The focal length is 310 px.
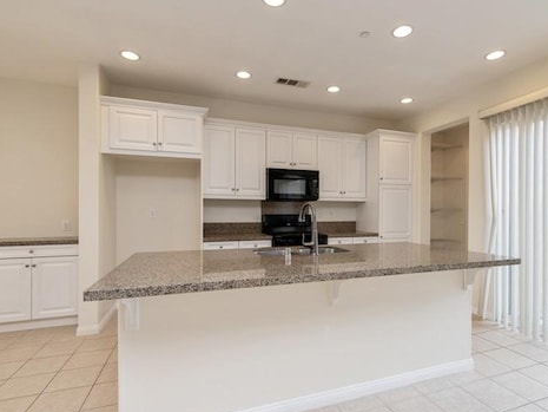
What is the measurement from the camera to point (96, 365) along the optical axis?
251 cm

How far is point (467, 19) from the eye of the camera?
7.08 feet

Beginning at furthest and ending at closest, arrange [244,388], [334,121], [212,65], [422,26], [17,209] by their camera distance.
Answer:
1. [334,121]
2. [17,209]
3. [212,65]
4. [422,26]
5. [244,388]

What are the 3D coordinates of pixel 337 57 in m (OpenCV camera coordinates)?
(0.60, -1.37, 2.83)

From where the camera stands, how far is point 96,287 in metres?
1.28

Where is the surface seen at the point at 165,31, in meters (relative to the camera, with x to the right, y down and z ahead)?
(-0.84, -1.37, 2.54)

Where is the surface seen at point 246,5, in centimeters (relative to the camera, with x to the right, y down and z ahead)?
(-17, -137, 216)

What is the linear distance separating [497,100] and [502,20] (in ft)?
3.91

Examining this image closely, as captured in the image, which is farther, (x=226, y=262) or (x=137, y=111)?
(x=137, y=111)

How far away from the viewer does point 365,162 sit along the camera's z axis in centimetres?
443

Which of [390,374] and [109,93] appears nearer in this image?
[390,374]

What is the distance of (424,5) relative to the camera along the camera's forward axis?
2.04 meters

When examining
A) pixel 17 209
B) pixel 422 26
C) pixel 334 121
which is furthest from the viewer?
pixel 334 121

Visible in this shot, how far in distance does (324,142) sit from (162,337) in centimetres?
330

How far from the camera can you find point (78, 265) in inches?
128

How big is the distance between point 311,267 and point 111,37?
251 cm

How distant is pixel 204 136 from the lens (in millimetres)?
3742

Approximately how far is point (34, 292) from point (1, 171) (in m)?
1.40

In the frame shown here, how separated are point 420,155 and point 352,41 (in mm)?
2381

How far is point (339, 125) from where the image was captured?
4.59m

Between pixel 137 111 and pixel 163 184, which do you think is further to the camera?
pixel 163 184

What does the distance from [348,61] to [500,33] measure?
1.23 m

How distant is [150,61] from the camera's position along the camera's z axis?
3.07m
